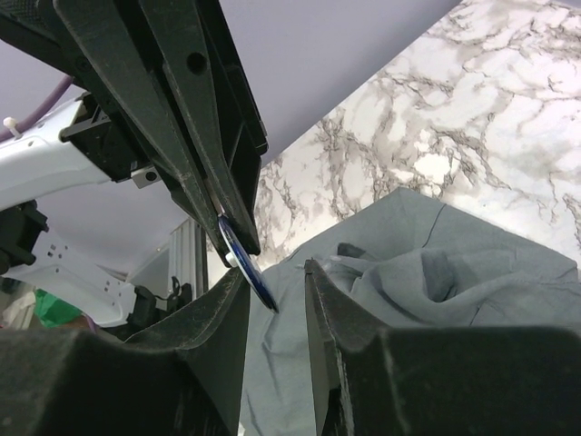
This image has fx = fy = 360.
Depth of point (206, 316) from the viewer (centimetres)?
Its depth is about 8.7 centimetres.
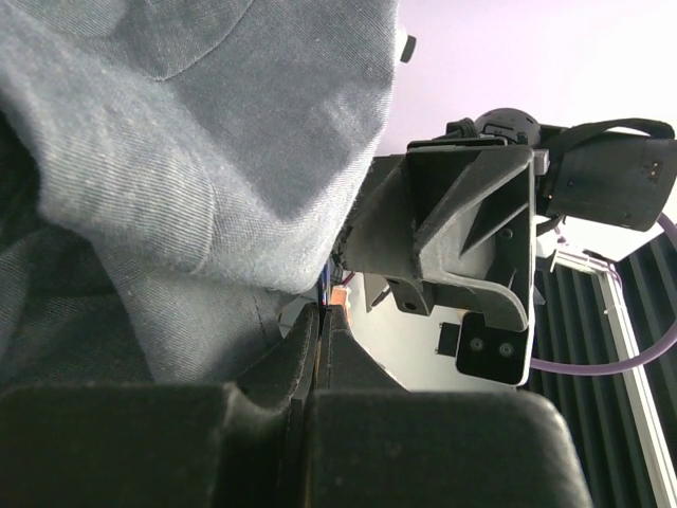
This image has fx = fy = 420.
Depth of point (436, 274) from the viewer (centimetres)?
Its depth is about 14.6 centimetres.
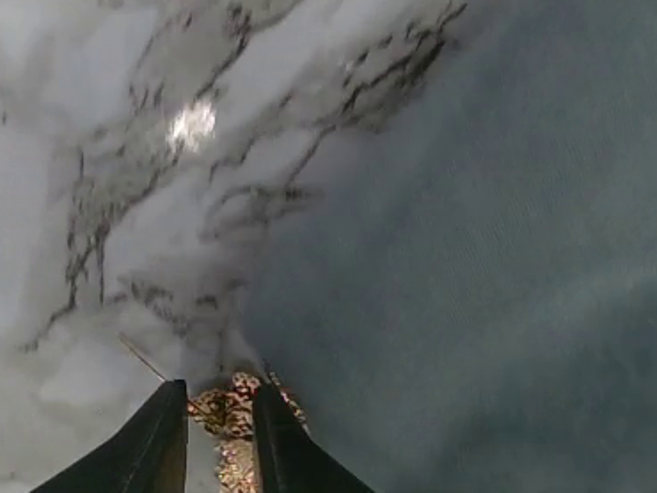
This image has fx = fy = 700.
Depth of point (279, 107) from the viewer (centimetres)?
Its depth is about 12.8 centimetres.
